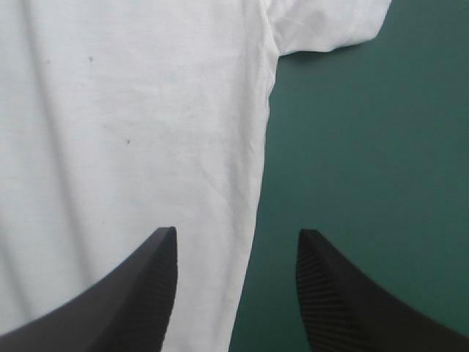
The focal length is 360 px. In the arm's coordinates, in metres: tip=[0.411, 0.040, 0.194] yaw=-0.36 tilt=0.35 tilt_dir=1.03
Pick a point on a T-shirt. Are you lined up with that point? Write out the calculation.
T-shirt: at (134, 100)
Spot straight below the gripper: (224, 206)
Error right in the picture ~ -0.058 m
Error up in the picture ~ 0.065 m
Picture right, in the arm's axes = (cos(yaw), sin(yaw)) = (cos(-0.36), sin(-0.36)) = (0.936, -0.352)
Picture up, in the arm's axes = (-sin(yaw), cos(yaw)) = (0.352, 0.936)
Move = error right * picture right + error up * picture up = -0.058 * (0.936, -0.352) + 0.065 * (0.352, 0.936) = (-0.031, 0.081) m
Goal = tip + move = (0.411, 0.040) + (-0.031, 0.081) = (0.380, 0.121) m
Distance to move = sqrt((-0.031)**2 + 0.081**2) = 0.087 m
Lined up (within 0.02 m)? 0.087 >= 0.02, so no
